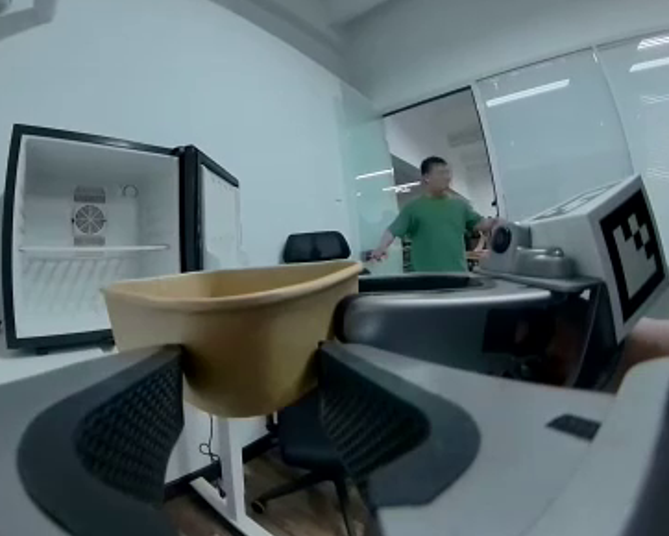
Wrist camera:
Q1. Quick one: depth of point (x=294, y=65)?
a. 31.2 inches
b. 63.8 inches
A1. b. 63.8 inches

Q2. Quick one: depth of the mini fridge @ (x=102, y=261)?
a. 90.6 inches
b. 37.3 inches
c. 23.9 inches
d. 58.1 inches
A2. c. 23.9 inches

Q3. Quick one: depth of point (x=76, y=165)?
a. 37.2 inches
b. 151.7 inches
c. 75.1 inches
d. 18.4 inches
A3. d. 18.4 inches

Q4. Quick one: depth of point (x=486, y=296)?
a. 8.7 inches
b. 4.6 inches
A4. b. 4.6 inches

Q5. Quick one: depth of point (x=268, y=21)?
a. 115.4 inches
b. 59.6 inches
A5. b. 59.6 inches

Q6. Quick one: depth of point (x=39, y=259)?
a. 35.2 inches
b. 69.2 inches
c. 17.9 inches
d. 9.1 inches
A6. c. 17.9 inches

